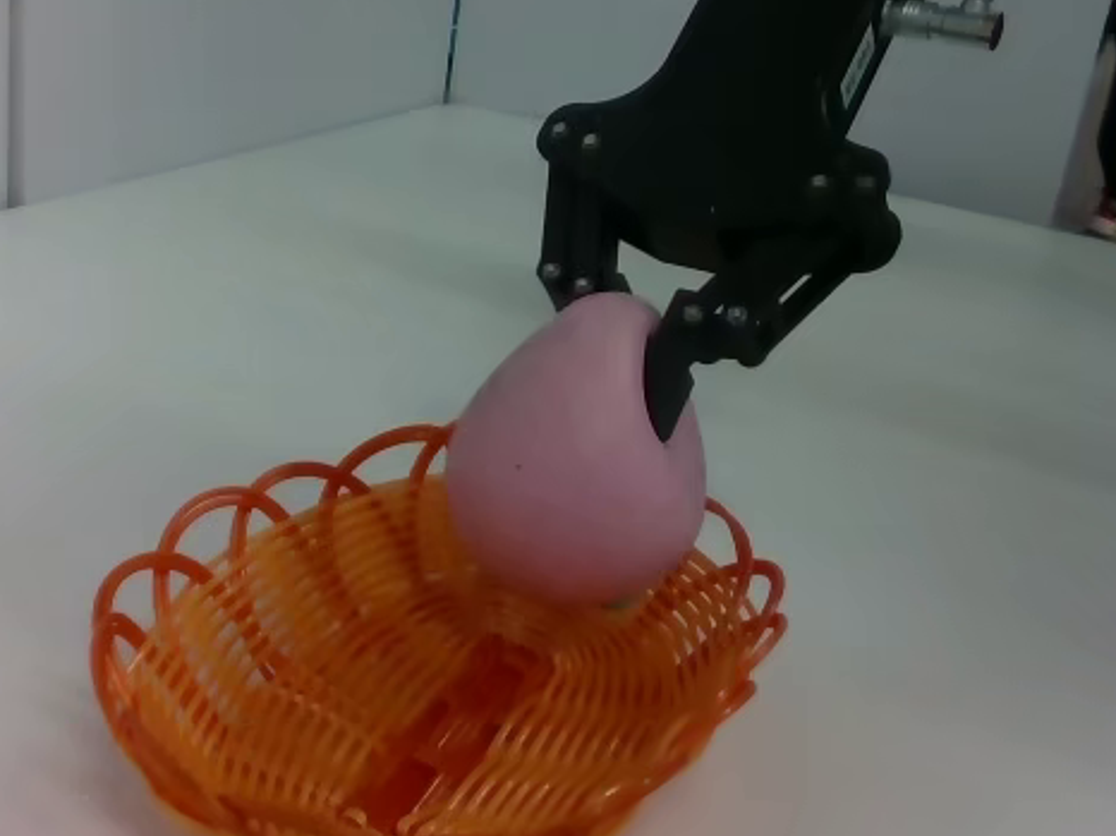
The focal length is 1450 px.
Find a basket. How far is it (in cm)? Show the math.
Location: (334, 698)
Edge pixels: (92, 651), (767, 651)
Size in the image = 767 − 92 = 675 px
Physical size ≈ 13.4 cm
Distance from the camera = focal length × physical size ÷ size in the image = 1450 × 13.4 ÷ 675 = 28.8 cm
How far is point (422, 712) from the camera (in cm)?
31.5
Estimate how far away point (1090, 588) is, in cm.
40.5
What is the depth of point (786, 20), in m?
0.305
